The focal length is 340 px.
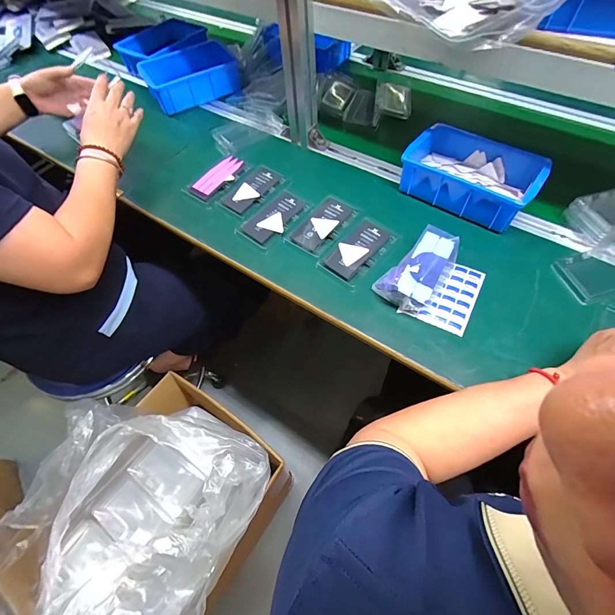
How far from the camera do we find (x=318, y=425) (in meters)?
1.05

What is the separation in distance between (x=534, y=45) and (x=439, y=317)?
0.33 meters

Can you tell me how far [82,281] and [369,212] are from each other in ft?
1.46

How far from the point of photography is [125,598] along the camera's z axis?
0.36 m

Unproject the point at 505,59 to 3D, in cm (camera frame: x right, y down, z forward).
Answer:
(23.4, -29.4, 39.9)

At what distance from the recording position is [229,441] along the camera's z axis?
0.43m

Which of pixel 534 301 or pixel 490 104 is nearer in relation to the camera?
pixel 534 301

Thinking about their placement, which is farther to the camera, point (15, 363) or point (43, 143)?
point (43, 143)

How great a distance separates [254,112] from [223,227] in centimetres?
30.9

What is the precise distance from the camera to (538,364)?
0.42 m

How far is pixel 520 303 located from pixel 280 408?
775 millimetres

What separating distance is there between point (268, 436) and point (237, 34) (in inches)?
46.62

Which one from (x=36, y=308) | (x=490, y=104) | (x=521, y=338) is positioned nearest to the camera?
(x=521, y=338)

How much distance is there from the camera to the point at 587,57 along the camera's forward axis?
374 millimetres

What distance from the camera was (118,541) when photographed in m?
0.53

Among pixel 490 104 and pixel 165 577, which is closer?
pixel 165 577

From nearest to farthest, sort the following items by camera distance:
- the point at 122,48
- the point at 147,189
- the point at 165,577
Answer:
the point at 165,577 → the point at 147,189 → the point at 122,48

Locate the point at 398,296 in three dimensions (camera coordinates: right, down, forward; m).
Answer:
(0.123, -0.014, 0.456)

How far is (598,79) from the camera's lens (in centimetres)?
37.7

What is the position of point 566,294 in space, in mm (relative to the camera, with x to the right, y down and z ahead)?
(360, -18, 470)

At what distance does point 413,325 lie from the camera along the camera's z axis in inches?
18.30

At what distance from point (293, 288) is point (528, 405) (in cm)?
31.9

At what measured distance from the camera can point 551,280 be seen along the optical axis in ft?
1.58
